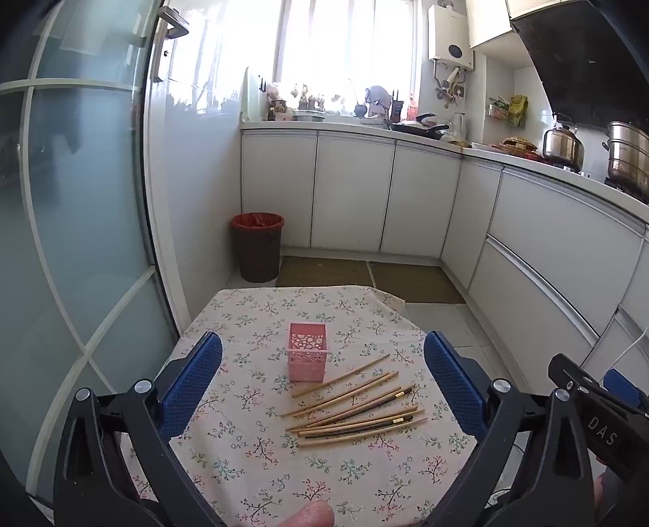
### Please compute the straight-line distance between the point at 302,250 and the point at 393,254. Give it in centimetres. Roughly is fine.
Just about 54 cm.

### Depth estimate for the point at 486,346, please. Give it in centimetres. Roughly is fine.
Around 88 cm.

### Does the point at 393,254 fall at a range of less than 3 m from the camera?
yes

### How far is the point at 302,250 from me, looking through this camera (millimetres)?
Around 1445 mm.

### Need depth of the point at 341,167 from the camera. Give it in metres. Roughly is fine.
About 1.20 m.

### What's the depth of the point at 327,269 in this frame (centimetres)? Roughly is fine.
Around 137 cm.

